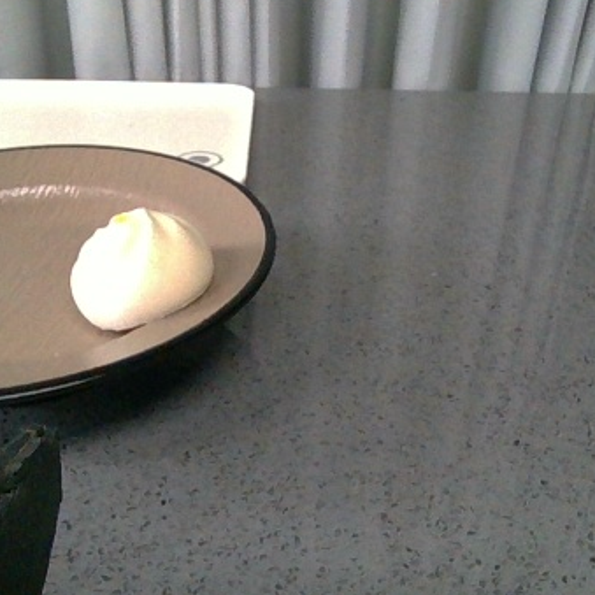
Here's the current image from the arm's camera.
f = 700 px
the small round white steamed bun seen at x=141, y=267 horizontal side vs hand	left
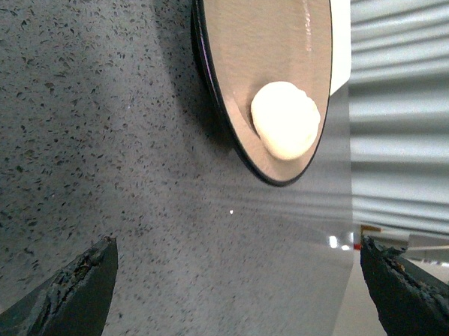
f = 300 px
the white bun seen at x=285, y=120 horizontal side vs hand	right
